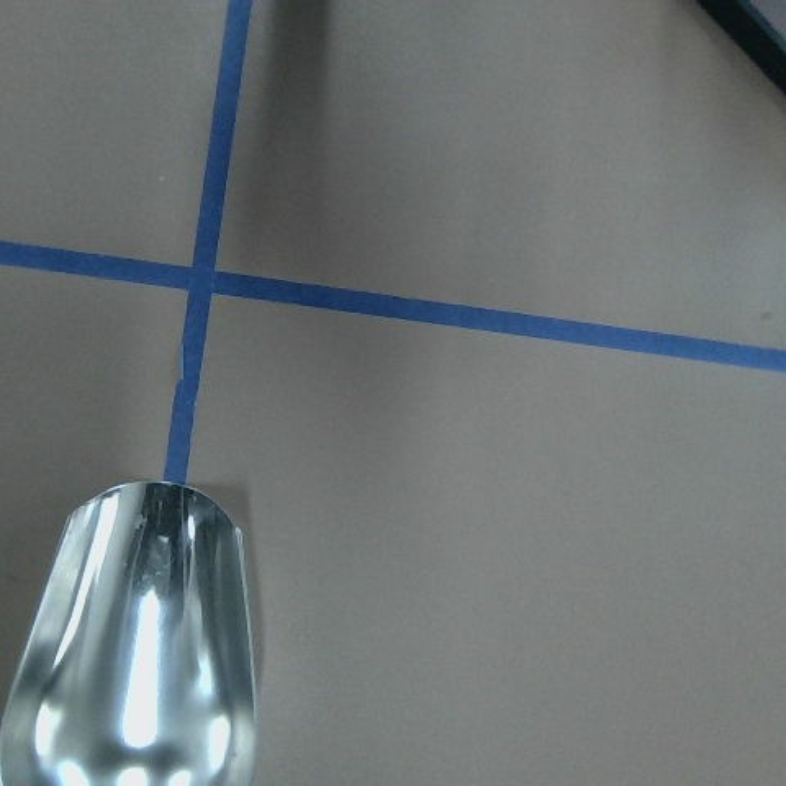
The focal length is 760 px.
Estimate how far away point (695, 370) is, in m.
0.347
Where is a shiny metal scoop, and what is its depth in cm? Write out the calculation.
Location: (135, 657)
Edge pixels: (30, 633), (251, 633)
Size in the image = 251 - 30 = 221 px
Physical size ≈ 8.9 cm
Depth = focal length · physical size / size in the image = 760 · 8.9 / 221 = 30.6 cm
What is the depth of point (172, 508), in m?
0.318
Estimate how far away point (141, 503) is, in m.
0.317
